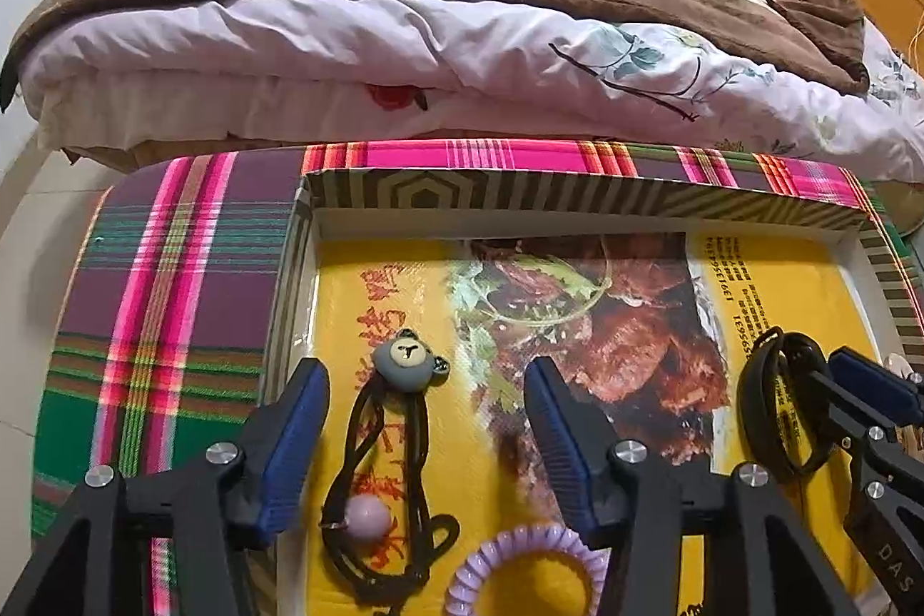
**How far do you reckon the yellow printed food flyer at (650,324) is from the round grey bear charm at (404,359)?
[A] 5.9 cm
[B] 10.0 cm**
B

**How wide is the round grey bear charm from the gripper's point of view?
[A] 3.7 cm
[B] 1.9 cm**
B

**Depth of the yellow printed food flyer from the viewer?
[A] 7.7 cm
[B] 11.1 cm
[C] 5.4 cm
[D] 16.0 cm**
D

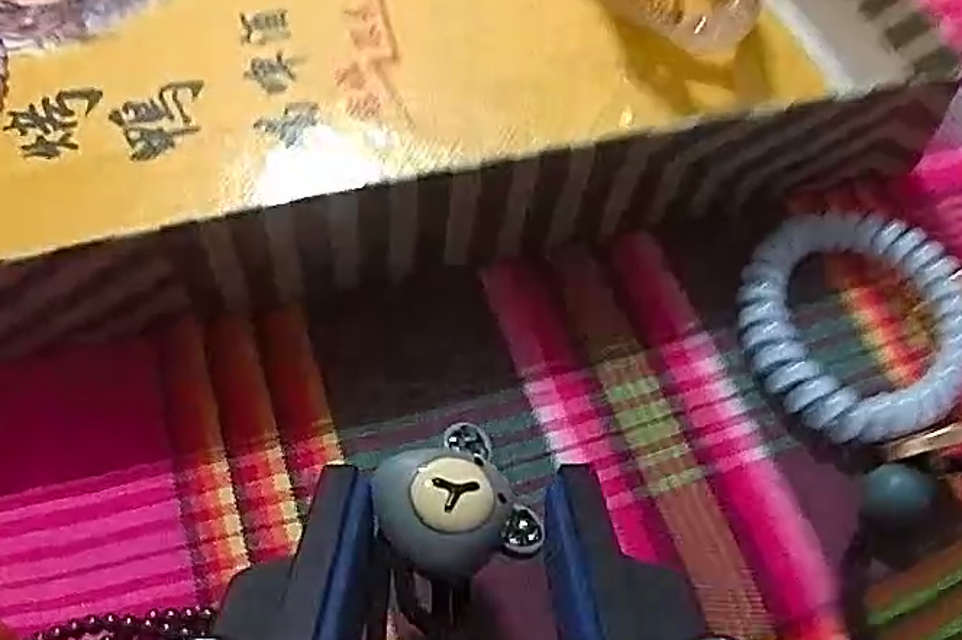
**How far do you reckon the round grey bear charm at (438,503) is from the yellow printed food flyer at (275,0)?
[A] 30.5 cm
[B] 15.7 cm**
B

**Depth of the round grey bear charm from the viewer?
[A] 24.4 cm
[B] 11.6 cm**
B

